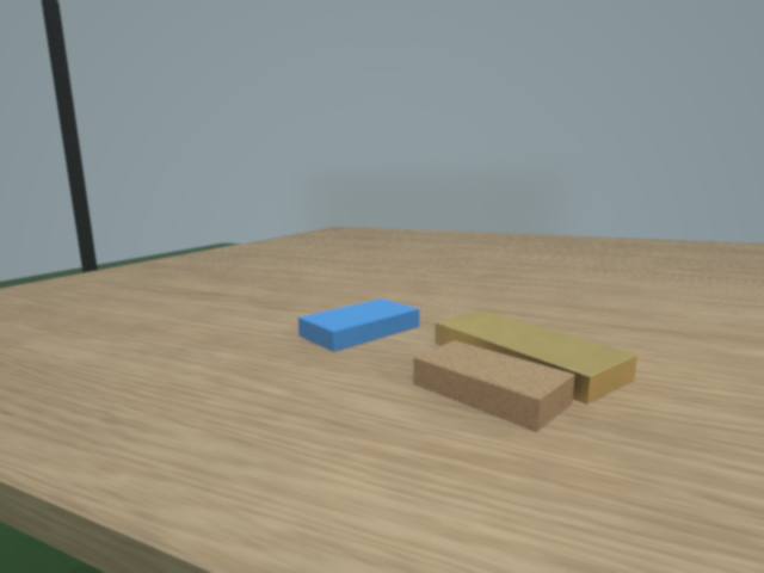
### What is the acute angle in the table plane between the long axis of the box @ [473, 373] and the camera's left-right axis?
44°

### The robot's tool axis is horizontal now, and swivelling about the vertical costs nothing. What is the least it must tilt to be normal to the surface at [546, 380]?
90°

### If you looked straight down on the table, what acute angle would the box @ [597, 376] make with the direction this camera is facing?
36°

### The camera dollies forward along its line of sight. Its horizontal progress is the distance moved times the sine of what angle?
77°

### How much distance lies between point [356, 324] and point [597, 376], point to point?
199 millimeters

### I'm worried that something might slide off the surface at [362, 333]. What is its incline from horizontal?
90°

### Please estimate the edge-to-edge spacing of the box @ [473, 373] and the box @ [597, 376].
7 millimeters

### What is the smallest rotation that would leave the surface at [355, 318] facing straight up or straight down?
1°

